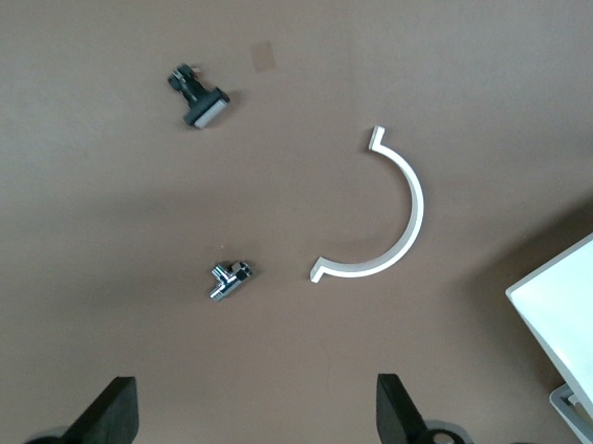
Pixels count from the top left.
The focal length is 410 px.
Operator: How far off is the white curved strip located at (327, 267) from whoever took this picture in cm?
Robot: 48.2 centimeters
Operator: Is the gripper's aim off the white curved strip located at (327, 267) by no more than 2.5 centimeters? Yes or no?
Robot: no
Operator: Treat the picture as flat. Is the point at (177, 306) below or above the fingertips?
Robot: above
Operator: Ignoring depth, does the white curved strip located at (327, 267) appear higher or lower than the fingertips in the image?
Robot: higher
